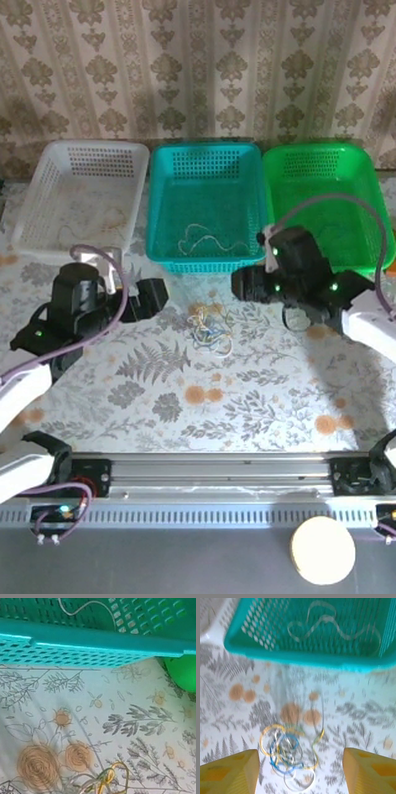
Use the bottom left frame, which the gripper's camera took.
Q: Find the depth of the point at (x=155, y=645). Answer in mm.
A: Its depth is about 272 millimetres.
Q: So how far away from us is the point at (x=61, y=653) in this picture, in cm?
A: Roughly 29.2 centimetres from the viewpoint.
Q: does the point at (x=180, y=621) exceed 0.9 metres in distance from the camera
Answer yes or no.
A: No
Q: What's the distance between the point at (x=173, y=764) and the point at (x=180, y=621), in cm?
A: Approximately 15.1 centimetres.
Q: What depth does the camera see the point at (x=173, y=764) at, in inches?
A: 15.1 inches or so.
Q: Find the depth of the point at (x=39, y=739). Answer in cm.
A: It's 30.2 centimetres away.
